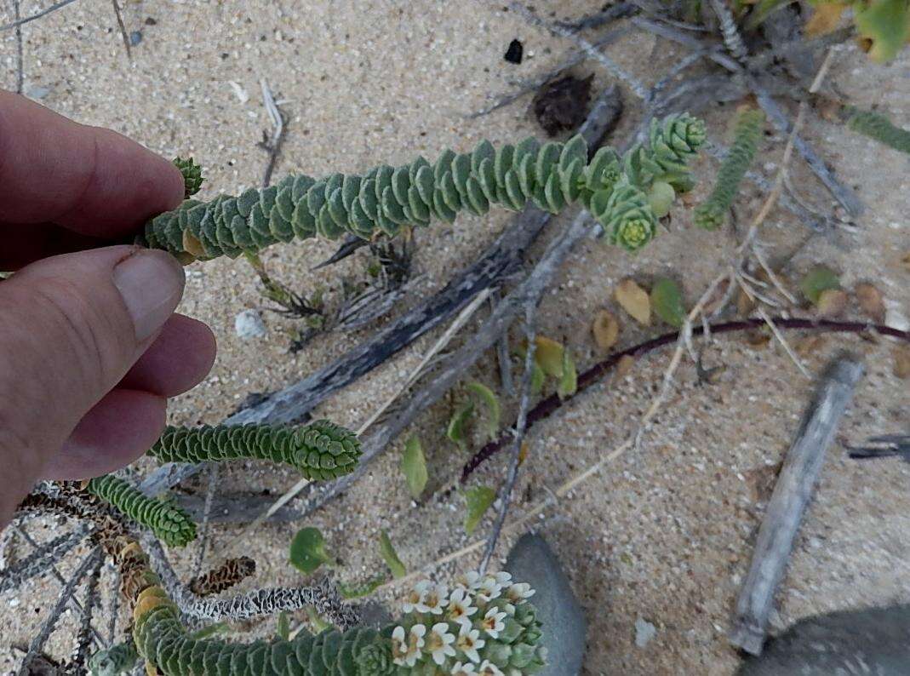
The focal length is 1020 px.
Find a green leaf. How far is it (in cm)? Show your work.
Position in the image: (414, 466)
Edge pixels: (411, 437), (417, 498)
Size in the image = √((417 − 411)² + (498 − 437)²) = 61 px
True size ≈ 1.5 cm
Depth = focal length × true size / size in the image = 1020 × 1.5 / 61 = 25.1 cm
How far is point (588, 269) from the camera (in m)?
0.271
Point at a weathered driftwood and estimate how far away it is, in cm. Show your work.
Position in the image: (409, 323)
Edge pixels: (147, 494), (620, 111)
Size in the image = √((620 − 147)² + (494 − 111)²) = 609 px
True size ≈ 15.7 cm
Depth = focal length × true size / size in the image = 1020 × 15.7 / 609 = 26.3 cm
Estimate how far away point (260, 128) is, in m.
0.288
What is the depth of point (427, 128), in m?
0.282
